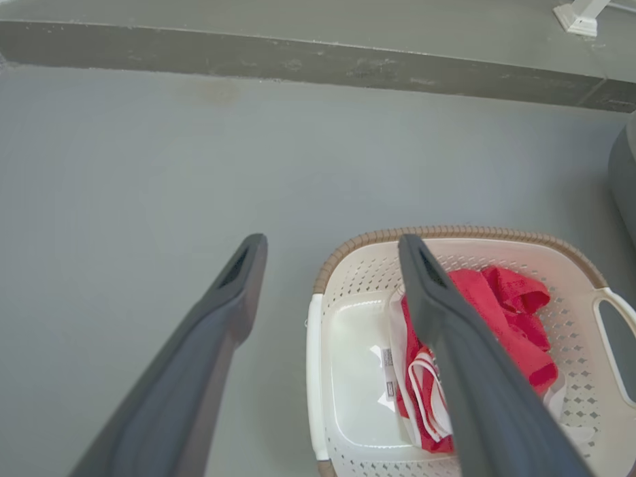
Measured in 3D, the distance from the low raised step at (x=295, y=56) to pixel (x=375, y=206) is 27 cm.
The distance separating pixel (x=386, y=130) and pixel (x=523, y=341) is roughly 36 cm.
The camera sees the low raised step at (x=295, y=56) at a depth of 51 cm.
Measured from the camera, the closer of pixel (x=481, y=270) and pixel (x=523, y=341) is pixel (x=523, y=341).
